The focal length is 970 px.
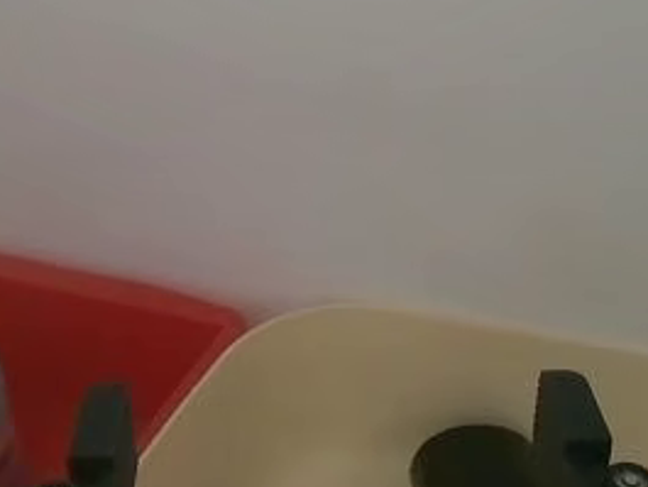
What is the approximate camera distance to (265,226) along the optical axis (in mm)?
323

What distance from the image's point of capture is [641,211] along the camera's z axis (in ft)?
0.852

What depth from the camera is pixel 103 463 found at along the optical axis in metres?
0.150

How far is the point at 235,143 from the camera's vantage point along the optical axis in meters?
0.307

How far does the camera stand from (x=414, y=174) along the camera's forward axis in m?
0.285

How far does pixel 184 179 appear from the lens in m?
0.327

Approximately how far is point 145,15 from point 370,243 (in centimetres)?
10.0

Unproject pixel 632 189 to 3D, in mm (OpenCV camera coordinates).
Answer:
(81, -14, 257)

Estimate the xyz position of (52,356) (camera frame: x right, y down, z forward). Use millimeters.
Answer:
(-110, 45, 389)

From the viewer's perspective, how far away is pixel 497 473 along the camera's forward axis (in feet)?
1.024

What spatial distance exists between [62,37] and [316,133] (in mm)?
94

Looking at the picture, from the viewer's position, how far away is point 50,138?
1.132ft

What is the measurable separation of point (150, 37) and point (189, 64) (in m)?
0.015

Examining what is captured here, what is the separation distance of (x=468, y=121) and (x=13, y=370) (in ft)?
0.770

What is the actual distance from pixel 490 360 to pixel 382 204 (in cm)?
6.0

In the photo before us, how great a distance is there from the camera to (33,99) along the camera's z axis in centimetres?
33.7

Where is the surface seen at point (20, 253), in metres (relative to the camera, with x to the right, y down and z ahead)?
(-0.125, 0.004, 0.392)
